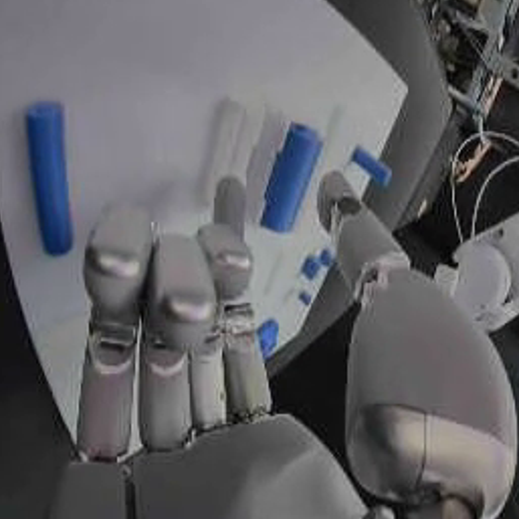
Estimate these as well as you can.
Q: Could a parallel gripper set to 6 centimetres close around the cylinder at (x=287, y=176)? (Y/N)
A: Y
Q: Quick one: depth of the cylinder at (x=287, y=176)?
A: 17.6 centimetres
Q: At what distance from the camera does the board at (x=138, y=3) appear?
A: 8.2 centimetres
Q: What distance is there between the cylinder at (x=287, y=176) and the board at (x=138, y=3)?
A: 12.0 centimetres
